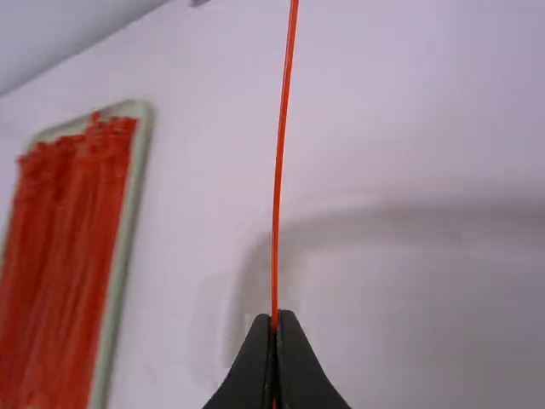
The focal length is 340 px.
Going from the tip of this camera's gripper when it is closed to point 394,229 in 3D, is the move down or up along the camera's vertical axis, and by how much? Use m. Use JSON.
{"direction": "up", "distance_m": 0.023}

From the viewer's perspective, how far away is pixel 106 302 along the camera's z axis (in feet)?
0.984

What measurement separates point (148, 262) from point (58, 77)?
1.220ft

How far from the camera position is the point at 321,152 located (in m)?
0.226

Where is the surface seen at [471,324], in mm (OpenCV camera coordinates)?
(94, 55, 157)

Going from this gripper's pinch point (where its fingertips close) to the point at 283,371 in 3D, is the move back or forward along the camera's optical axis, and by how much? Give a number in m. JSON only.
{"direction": "back", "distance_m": 0.032}

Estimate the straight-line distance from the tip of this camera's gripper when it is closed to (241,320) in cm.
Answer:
9.7

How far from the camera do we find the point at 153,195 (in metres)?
0.308

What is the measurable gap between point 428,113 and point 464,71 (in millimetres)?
30

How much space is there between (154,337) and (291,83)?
22.7 cm

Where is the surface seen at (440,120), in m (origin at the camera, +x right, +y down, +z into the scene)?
(0.095, -0.050, 0.189)

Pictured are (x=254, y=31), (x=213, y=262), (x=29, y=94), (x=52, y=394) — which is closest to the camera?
(x=213, y=262)

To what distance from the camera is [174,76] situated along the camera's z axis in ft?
1.098

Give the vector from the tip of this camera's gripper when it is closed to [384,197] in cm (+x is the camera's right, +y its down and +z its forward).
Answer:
(5.3, -4.0, 6.6)

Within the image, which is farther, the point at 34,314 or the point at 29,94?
the point at 29,94

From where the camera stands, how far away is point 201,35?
0.328 metres

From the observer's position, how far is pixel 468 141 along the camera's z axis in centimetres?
17.9

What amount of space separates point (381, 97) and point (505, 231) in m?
0.107

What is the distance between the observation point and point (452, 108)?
188mm

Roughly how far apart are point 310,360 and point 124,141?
331 millimetres

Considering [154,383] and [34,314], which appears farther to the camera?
[34,314]

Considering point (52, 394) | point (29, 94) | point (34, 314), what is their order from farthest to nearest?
point (29, 94) > point (34, 314) > point (52, 394)

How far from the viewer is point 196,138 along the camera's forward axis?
295 mm

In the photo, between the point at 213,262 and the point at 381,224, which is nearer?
the point at 381,224

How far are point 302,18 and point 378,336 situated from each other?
9.35 inches

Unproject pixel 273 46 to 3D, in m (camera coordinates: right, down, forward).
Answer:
(0.000, -0.132, 0.272)

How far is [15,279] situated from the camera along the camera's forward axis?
0.397m
